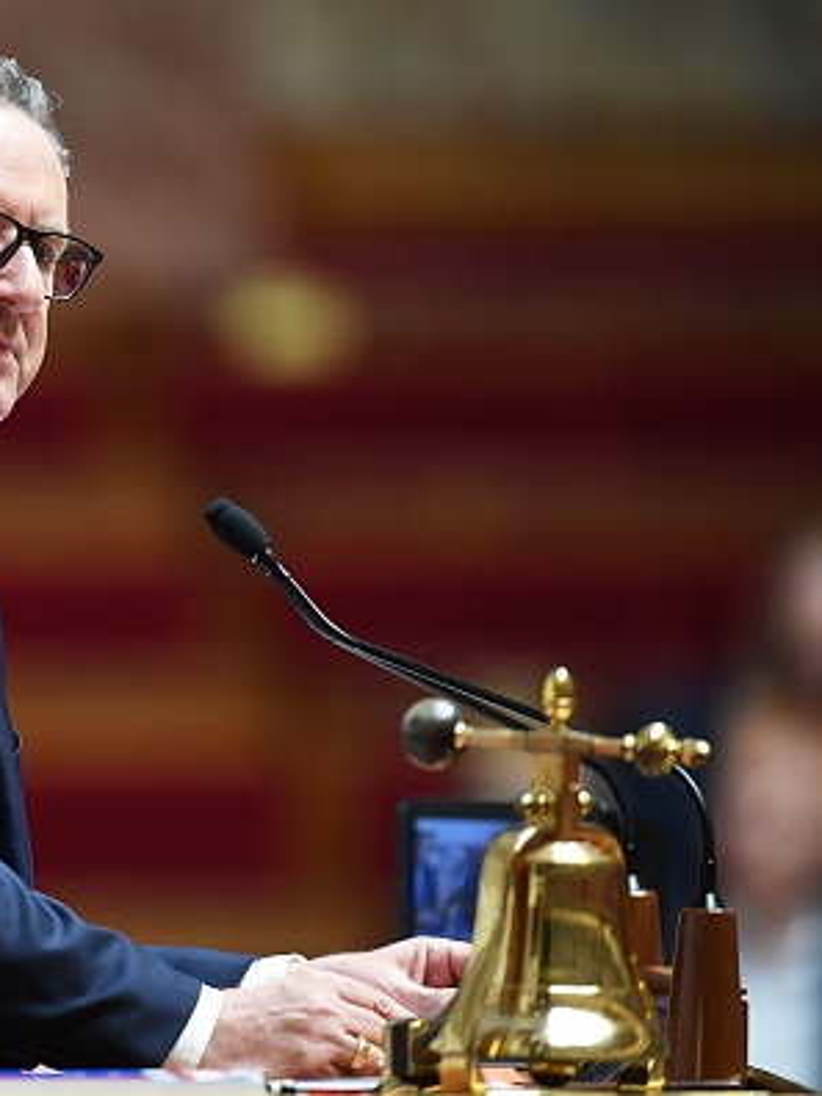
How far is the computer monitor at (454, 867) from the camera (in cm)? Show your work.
Edge pixels: (457, 799), (457, 940)
True size across the view ≈ 7.6 cm
Apparent size = 940 − 799 = 141 px
Focal length ≈ 14850 px
Distance from the camera = focal length × true size / apparent size = 14850 × 7.6 / 141 = 800.4 cm
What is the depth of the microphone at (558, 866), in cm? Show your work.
Edge pixels: (223, 497), (413, 1089)
True size across the view ≈ 31.6 cm
Apparent size = √((413 − 223)² + (1089 − 497)²) = 622 px
Distance from the camera = focal length × true size / apparent size = 14850 × 31.6 / 622 = 754.4 cm
